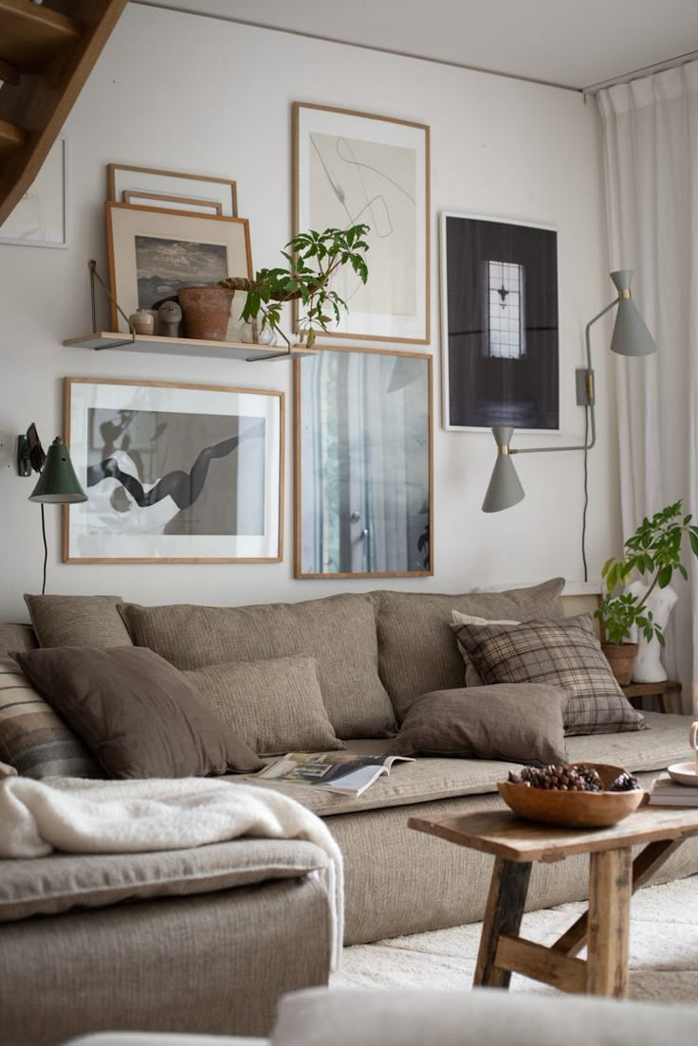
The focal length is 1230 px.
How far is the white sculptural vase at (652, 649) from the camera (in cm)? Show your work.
Edge pixels: (641, 580), (647, 683)
Real size ≈ 38.5 cm
Apparent size = √((647 − 641)² + (683 − 580)²) = 103 px
Distance from the camera = focal length × real size / apparent size = 1230 × 38.5 / 103 = 459.8 cm
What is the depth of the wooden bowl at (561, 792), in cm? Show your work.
Edge pixels: (501, 796), (644, 796)
Real size ≈ 27.2 cm
Apparent size = 644 − 501 = 143 px
Distance from the camera = focal length × real size / apparent size = 1230 × 27.2 / 143 = 234.0 cm
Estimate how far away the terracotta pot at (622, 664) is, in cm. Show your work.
Edge pixels: (623, 643), (623, 687)
Real size ≈ 16.2 cm
Apparent size = 687 − 643 = 44 px
Distance from the camera = focal length × real size / apparent size = 1230 × 16.2 / 44 = 452.9 cm
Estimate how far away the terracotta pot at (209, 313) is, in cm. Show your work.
Edge pixels: (206, 286), (206, 340)
Real size ≈ 17.5 cm
Apparent size = 340 − 286 = 54 px
Distance from the camera = focal length × real size / apparent size = 1230 × 17.5 / 54 = 398.6 cm
